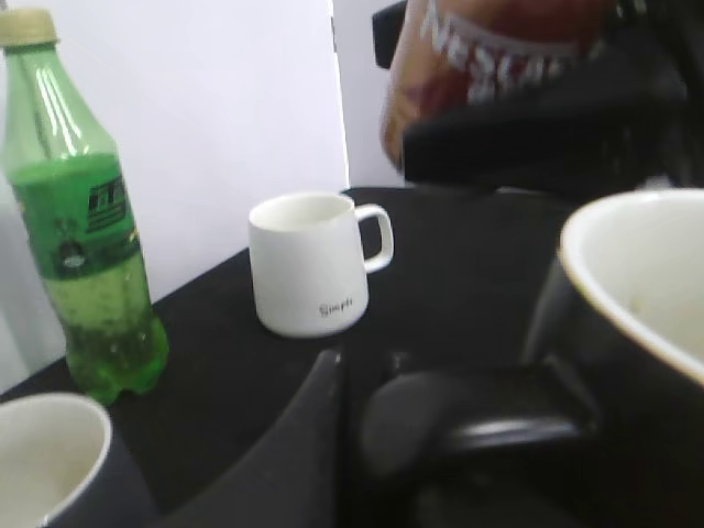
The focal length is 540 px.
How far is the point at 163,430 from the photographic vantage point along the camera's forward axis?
1.081 ft

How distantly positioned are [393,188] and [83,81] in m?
0.426

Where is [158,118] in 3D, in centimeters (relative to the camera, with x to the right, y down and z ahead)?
(-17.1, -11.3, 48.2)

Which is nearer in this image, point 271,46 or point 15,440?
point 15,440

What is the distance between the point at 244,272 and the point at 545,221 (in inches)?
12.68

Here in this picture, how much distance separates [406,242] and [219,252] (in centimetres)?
19.6

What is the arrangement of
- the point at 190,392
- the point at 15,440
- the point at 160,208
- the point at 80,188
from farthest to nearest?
the point at 160,208 → the point at 190,392 → the point at 80,188 → the point at 15,440

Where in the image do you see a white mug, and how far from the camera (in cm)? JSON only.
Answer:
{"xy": [315, 264], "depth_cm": 39.4}

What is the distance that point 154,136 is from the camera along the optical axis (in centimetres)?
47.9

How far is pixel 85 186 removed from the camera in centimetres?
30.8

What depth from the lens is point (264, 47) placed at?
59.6cm

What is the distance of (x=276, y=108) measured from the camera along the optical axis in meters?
0.627

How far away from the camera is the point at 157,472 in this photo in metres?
0.299

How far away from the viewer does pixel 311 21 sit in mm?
669

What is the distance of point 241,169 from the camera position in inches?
22.96

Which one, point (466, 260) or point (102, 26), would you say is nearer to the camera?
point (102, 26)

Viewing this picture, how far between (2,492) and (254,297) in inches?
9.11

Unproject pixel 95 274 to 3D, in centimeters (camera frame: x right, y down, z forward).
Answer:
(-15.2, 1.7, 32.2)
